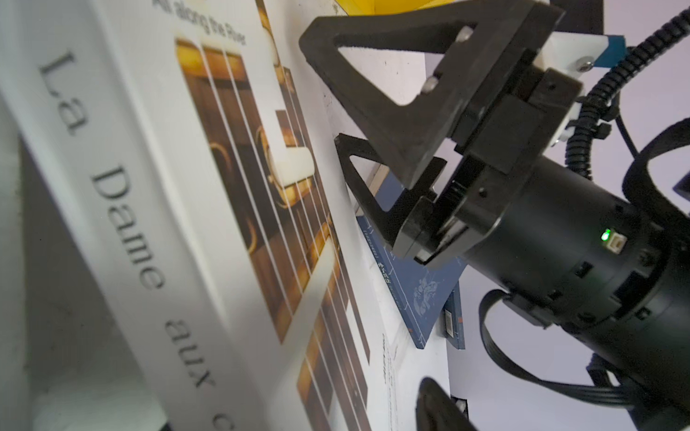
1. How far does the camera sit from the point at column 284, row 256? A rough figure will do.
3 inches
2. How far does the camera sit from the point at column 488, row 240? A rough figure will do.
5 inches
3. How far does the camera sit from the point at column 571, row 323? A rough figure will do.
5 inches
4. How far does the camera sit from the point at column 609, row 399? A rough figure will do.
5 inches
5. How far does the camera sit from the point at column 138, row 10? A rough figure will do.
2 inches
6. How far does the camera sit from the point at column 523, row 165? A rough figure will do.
4 inches
